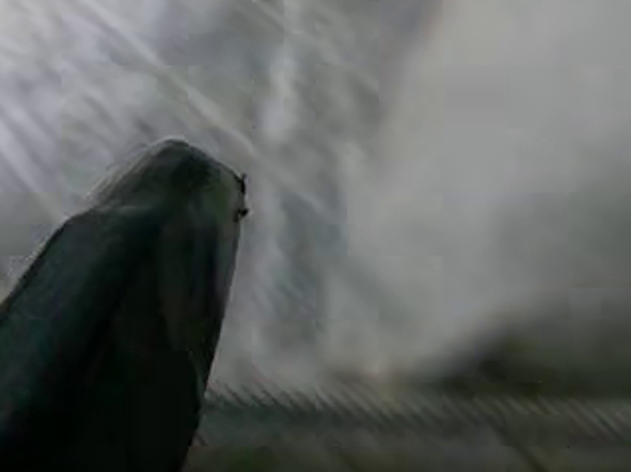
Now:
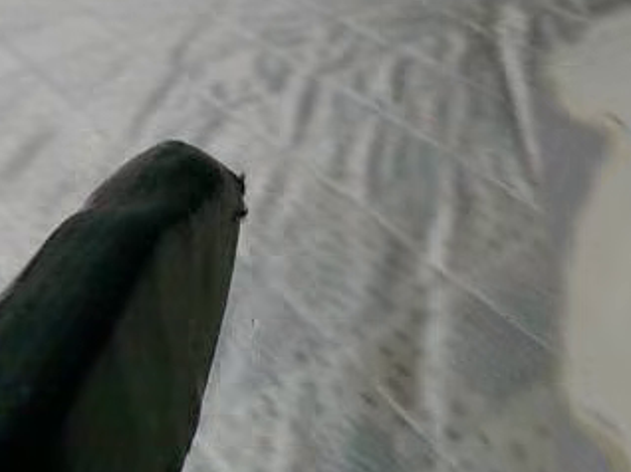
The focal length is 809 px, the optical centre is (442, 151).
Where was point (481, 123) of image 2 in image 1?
out of view
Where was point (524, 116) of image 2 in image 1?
out of view
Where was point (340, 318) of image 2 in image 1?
out of view
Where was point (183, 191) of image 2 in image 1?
on the gripper
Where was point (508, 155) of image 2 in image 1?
out of view
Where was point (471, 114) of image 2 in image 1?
out of view
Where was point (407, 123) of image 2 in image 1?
out of view
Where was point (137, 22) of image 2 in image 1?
out of view
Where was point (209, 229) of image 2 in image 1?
on the gripper
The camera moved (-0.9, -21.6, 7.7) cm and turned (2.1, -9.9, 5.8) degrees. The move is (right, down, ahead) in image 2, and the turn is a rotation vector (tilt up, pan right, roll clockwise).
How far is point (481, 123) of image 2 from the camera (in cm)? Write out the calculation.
In image 1: out of view, so can't triangulate
Depth ≈ 70.1 cm
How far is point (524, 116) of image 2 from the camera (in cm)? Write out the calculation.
In image 1: out of view, so can't triangulate
Depth ≈ 70.9 cm
